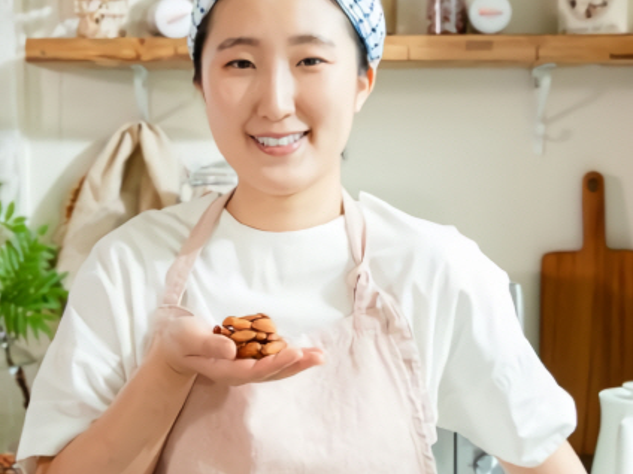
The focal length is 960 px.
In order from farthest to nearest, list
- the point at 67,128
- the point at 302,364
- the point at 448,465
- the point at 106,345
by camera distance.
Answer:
the point at 67,128
the point at 448,465
the point at 106,345
the point at 302,364

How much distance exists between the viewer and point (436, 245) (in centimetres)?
108

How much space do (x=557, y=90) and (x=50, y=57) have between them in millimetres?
912

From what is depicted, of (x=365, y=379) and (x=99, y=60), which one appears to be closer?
(x=365, y=379)

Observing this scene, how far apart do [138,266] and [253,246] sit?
127 mm

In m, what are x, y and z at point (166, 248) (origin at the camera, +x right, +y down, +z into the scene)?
(-0.17, 0.01, 1.06)

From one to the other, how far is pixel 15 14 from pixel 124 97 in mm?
248

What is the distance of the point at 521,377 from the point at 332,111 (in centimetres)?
37

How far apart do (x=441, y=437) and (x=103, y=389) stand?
652mm

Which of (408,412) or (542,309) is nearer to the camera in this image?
(408,412)

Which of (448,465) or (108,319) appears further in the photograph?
(448,465)

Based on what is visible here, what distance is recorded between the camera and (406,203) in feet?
5.88

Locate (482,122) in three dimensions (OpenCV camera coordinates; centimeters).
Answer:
(31, -21, 178)

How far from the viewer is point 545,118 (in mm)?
1773

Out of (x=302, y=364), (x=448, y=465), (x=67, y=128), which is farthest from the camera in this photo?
(x=67, y=128)

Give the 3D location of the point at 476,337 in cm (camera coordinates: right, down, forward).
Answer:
(18, 11, 107)

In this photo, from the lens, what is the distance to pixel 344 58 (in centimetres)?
98

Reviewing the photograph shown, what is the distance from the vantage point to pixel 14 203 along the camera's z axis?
1.63m

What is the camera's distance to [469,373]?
3.54 ft

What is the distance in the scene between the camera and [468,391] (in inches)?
42.7

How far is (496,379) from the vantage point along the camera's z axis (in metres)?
1.07

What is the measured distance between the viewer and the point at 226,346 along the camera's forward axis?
85cm

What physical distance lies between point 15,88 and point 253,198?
0.84 m
